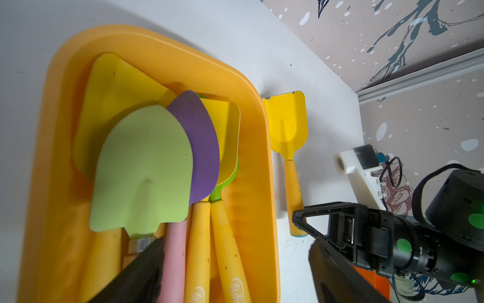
the yellow shovel located at 284,106 in-plane TCP correction: 7.2 cm to the right, 2.2 cm up
jaw tip to the purple shovel located at 187,108 distance: 11.3 cm
depth reading for the yellow shovel located at 284,106: 26.8 cm
